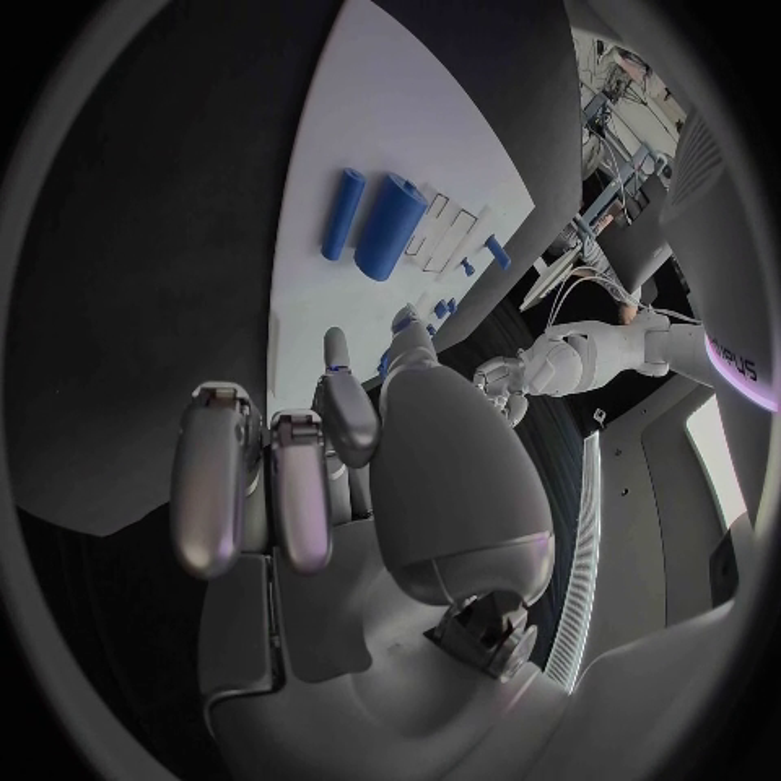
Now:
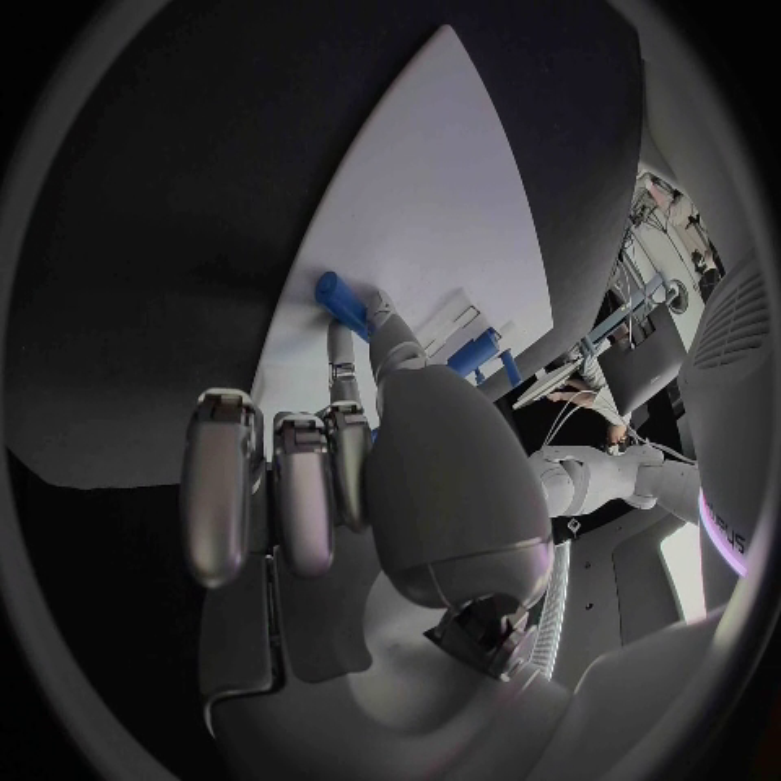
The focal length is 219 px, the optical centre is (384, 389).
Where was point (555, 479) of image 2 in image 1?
[561, 355]
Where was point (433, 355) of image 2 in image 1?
[418, 251]
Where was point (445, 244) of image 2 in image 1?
[399, 149]
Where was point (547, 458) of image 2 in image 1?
[551, 337]
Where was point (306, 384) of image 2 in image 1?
[313, 313]
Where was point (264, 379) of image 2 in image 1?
[277, 319]
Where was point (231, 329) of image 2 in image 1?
[242, 281]
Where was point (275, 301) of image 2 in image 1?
[273, 248]
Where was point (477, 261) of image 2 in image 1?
[433, 155]
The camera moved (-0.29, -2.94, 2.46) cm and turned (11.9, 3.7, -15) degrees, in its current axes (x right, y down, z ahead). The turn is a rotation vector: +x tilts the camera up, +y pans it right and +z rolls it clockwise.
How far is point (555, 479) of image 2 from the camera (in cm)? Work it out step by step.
Same point in image 1: (561, 355)
Lens distortion: too large to triangulate
Estimated depth: about 30.6 cm
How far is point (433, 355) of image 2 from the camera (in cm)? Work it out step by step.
Same point in image 1: (418, 251)
Lens distortion: too large to triangulate
Estimated depth: about 18.6 cm
